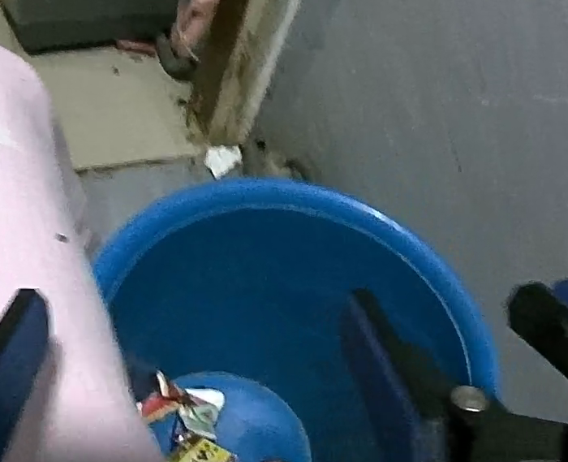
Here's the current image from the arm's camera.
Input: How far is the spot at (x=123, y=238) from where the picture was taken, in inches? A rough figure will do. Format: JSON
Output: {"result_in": 11}
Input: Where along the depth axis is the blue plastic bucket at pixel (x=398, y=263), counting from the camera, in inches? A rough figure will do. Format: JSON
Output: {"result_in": 15}
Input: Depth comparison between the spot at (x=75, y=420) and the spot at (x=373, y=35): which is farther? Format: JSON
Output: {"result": "spot at (x=373, y=35)"}
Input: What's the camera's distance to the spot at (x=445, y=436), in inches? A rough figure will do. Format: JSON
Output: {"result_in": 3}
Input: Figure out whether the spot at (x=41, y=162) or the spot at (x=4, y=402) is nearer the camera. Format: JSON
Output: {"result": "spot at (x=4, y=402)"}
